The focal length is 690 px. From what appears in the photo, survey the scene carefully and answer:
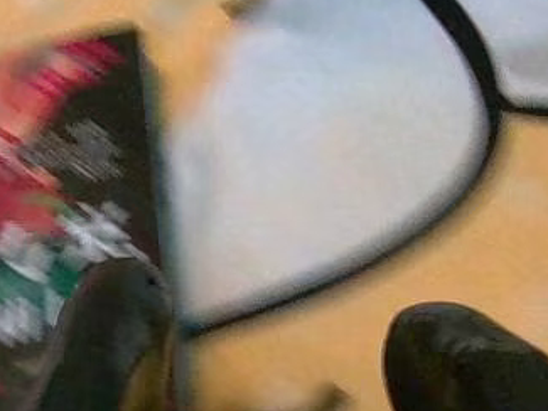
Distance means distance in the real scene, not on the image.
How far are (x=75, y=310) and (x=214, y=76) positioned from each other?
0.375 feet

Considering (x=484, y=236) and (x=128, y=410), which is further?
(x=484, y=236)

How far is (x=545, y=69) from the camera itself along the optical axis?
0.531ft

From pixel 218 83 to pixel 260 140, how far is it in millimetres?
25

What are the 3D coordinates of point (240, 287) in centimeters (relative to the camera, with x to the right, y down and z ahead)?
(-0.7, 1.8, 14.5)

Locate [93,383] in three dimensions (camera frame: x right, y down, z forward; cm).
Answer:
(-1.8, 1.8, 6.5)

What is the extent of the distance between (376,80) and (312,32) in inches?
0.86

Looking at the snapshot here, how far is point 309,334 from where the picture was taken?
0.138 meters

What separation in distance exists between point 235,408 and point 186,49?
0.353ft

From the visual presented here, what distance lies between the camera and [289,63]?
175mm

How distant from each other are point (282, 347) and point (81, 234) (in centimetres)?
5.5

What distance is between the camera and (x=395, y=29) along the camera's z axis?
0.562ft

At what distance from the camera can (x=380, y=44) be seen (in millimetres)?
170

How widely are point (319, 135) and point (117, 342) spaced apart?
0.100m

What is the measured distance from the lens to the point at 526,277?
13.8 cm

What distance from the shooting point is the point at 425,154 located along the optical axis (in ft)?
0.513

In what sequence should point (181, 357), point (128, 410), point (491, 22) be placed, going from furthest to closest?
point (491, 22)
point (181, 357)
point (128, 410)

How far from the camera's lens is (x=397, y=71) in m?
0.167

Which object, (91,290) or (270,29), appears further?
(270,29)

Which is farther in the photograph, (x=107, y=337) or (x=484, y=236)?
(x=484, y=236)

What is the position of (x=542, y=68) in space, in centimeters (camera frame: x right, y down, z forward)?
(6.1, -3.1, 16.2)

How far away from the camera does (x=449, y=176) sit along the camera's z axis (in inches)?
6.03

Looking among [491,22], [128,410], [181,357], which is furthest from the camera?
[491,22]
